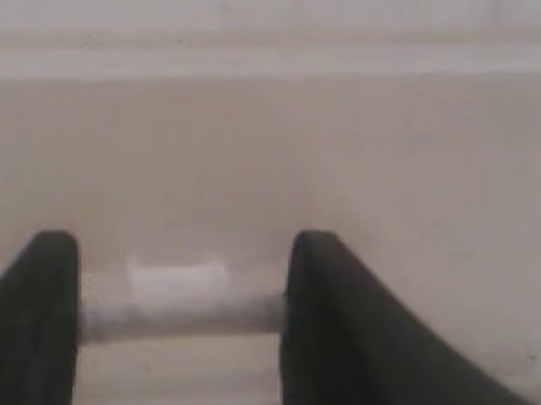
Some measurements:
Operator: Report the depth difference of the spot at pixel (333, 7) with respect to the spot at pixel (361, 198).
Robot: -4.0 centimeters
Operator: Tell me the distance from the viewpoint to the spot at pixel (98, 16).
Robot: 11.5 centimeters
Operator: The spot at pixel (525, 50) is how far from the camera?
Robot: 14.1 centimeters
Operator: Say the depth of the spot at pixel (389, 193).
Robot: 16.2 centimeters
